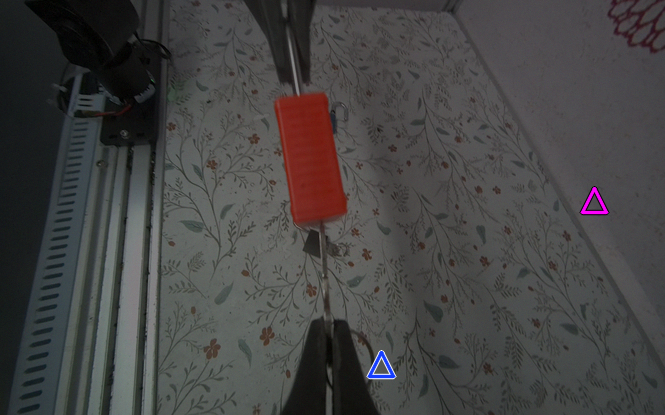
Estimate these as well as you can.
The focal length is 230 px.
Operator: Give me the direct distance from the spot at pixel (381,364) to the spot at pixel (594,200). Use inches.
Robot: 20.5
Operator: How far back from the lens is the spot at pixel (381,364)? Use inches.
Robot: 11.8
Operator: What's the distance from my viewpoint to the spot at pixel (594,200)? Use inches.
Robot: 18.0
